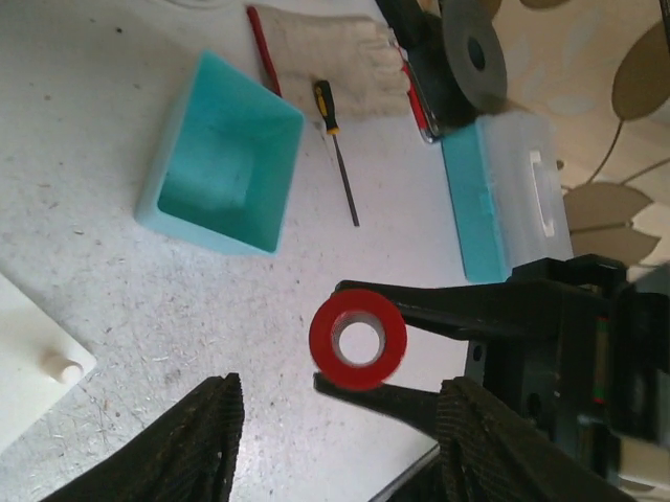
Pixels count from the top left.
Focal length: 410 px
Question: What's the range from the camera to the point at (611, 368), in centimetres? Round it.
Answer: 13 cm.

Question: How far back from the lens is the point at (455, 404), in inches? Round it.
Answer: 4 in.

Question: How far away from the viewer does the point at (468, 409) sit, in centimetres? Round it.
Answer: 8 cm.

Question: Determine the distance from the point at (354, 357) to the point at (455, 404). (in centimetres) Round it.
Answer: 41 cm.

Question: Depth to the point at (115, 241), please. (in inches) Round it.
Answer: 13 in.

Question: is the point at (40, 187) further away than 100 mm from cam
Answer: Yep.

